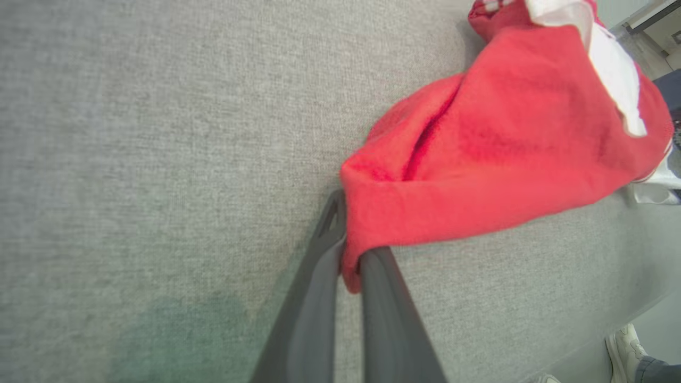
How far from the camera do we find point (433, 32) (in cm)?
18.2

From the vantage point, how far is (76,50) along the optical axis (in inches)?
3.50

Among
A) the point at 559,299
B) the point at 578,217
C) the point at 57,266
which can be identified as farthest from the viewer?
the point at 578,217

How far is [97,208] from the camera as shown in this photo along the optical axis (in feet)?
0.27

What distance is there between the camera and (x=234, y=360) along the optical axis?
3.53 inches

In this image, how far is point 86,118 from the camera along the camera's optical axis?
3.37 inches

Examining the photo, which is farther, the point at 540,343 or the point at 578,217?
the point at 578,217

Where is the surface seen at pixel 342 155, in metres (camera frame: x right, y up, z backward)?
(0.001, 0.014, -0.123)

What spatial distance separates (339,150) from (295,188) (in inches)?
1.12

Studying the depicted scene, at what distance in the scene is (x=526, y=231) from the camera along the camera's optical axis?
165 millimetres

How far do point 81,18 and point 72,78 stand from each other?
0.089ft

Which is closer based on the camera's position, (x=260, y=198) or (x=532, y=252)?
(x=260, y=198)

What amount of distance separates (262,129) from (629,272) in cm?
32.9

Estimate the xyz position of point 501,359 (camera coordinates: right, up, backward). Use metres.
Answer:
(0.088, -0.095, -0.138)

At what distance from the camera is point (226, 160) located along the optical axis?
101 mm

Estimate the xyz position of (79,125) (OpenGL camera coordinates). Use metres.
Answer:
(-0.088, 0.020, -0.084)

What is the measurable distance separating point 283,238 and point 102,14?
0.372 ft

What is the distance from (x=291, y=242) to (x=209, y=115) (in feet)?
0.20

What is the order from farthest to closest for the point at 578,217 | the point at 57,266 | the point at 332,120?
the point at 578,217 > the point at 332,120 > the point at 57,266

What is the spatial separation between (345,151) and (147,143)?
0.257ft

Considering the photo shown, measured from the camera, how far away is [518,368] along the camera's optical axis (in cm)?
14.2

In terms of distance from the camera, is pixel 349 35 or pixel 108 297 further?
pixel 349 35

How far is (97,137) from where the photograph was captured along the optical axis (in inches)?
3.38
